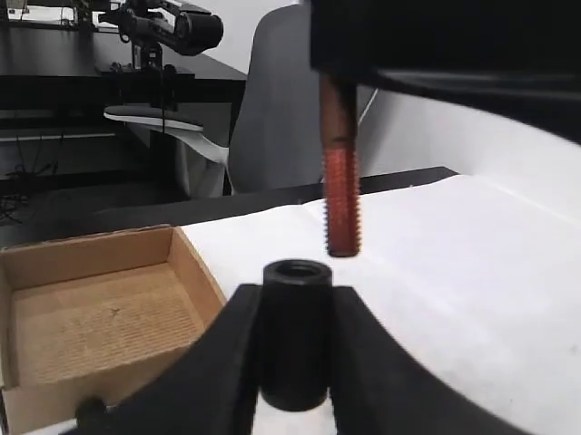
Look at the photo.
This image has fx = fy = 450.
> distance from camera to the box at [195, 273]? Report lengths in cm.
About 39.6 cm
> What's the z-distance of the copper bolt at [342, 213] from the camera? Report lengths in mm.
About 100 mm
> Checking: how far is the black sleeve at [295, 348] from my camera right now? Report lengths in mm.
About 104 mm
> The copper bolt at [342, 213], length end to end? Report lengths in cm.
About 4.0 cm
